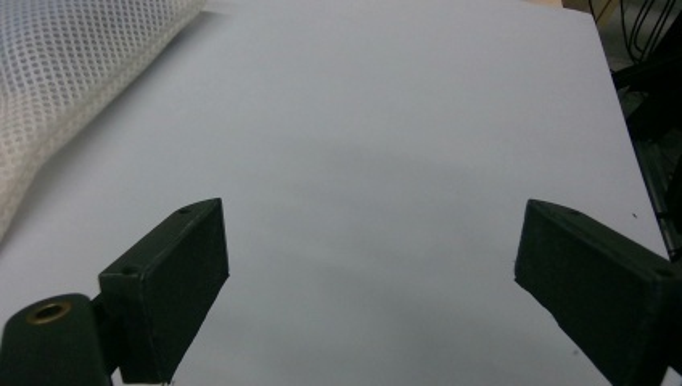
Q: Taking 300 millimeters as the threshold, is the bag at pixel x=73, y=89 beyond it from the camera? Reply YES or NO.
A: NO
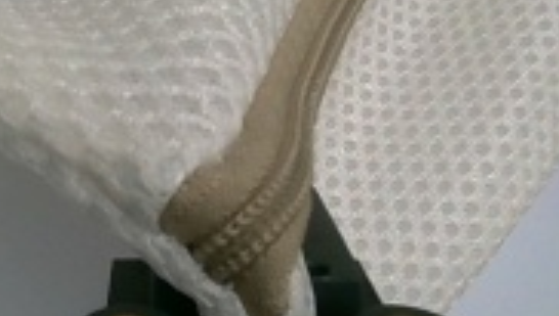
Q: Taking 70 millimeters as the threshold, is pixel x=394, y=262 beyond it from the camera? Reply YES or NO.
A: YES
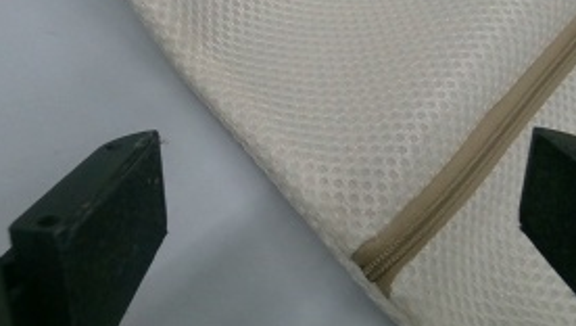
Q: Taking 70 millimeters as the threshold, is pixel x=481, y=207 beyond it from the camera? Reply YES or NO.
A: YES
